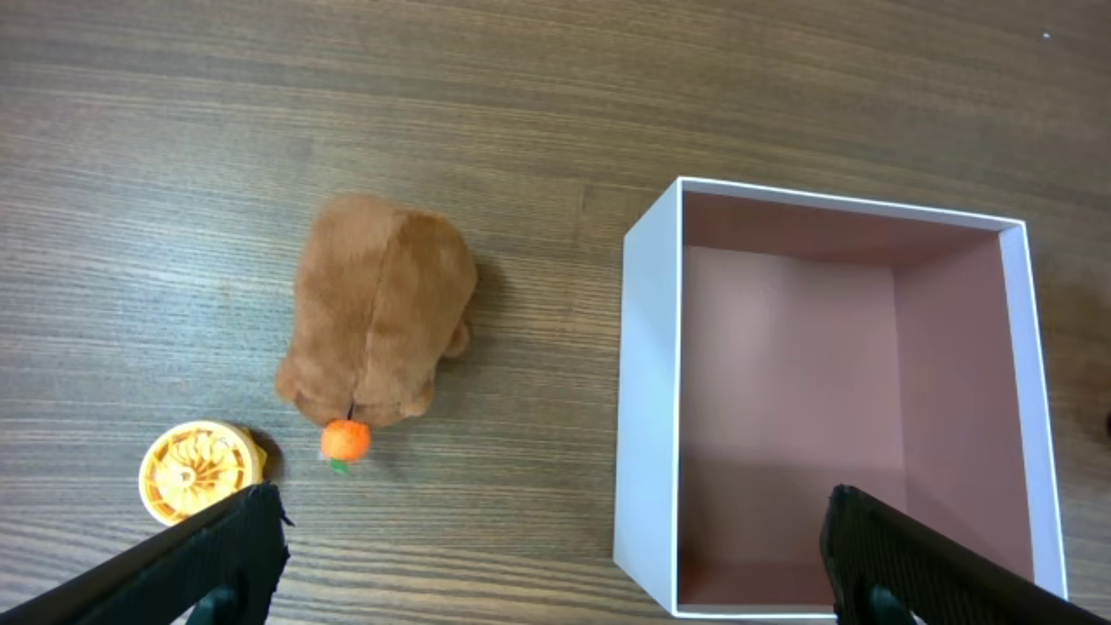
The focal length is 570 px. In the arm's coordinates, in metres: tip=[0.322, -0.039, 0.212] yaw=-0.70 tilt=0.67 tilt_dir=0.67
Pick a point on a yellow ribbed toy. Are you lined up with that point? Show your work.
Yellow ribbed toy: at (202, 460)
Where the gripper would land, going straight down: (493, 455)
Error right in the image ≈ -0.139 m
Error up in the image ≈ -0.002 m
Image right, in the arm's axes = (cos(yaw), sin(yaw)) = (cos(-0.70), sin(-0.70)) = (0.765, -0.644)
Image up, in the arm's axes = (-sin(yaw), cos(yaw)) = (0.644, 0.765)
Move = error right × image right + error up × image up = -0.139 × (0.765, -0.644) + (-0.002) × (0.644, 0.765) = (-0.108, 0.088) m
Target = tip + move = (0.322, -0.039) + (-0.108, 0.088) = (0.214, 0.049) m
Distance to move = √((-0.108)² + 0.088²) = 0.139 m
Lined up (within 0.02 m)? 0.139 ≥ 0.02, so no
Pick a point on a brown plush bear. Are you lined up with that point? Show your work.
Brown plush bear: at (387, 275)
Where the gripper would land, going straight down: (493, 455)
Error right in the image ≈ -0.050 m
Error up in the image ≈ 0.076 m
Image right, in the arm's axes = (cos(yaw), sin(yaw)) = (cos(-0.70), sin(-0.70)) = (0.765, -0.644)
Image up, in the arm's axes = (-sin(yaw), cos(yaw)) = (0.644, 0.765)
Move = error right × image right + error up × image up = -0.050 × (0.765, -0.644) + 0.076 × (0.644, 0.765) = (0.011, 0.090) m
Target = tip + move = (0.322, -0.039) + (0.011, 0.090) = (0.333, 0.051) m
Distance to move = √(0.011² + 0.090²) = 0.091 m
Lined up (within 0.02 m)? 0.091 ≥ 0.02, so no
